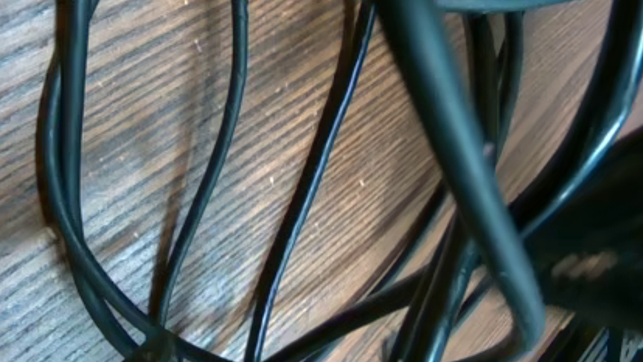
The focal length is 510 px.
- Which of these two is further from the camera: pixel (482, 331), pixel (280, 14)?
= pixel (482, 331)
- Guess how far pixel (326, 45) is from the lens. I need it in centimeters.
= 14.4
- Pixel (70, 135) — depth? I need it in centimeters.
= 10.2
- Pixel (3, 289) is how far from the camera? I need it in centimeters.
= 10.2
- Which is nearer to us in this shot, pixel (553, 95) or pixel (555, 291)?
= pixel (555, 291)
- How distant is pixel (555, 291) from pixel (70, 135)? I need it in centimeters.
= 13.3
